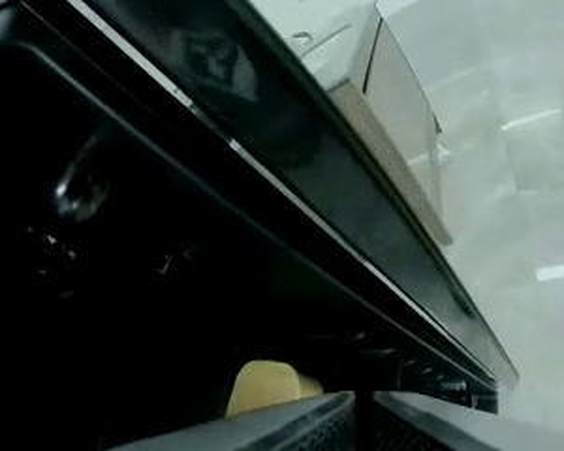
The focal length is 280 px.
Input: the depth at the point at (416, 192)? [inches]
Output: 33.0 in
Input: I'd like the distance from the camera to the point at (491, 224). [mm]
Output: 877 mm
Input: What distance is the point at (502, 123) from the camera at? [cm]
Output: 110.4 cm
